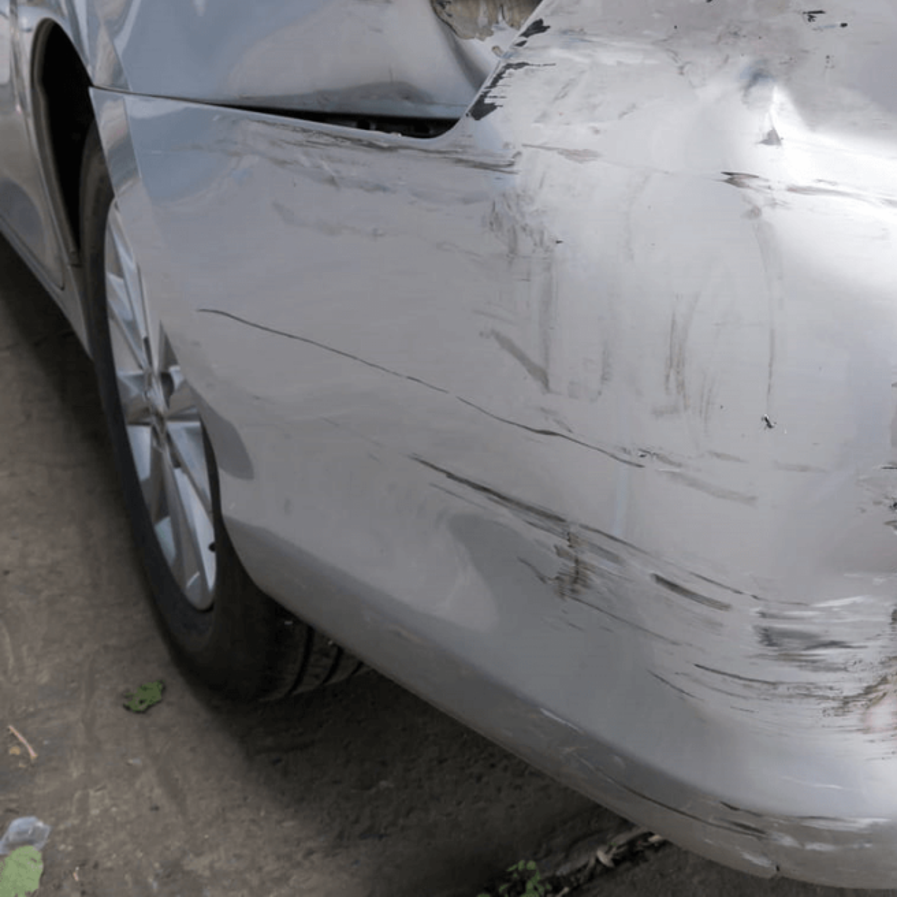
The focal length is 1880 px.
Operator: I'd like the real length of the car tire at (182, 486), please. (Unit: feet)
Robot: Around 2.0 ft.
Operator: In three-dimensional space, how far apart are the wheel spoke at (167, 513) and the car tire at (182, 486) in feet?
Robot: Around 0.3 ft.
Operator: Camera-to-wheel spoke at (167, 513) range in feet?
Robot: Around 6.7 ft.
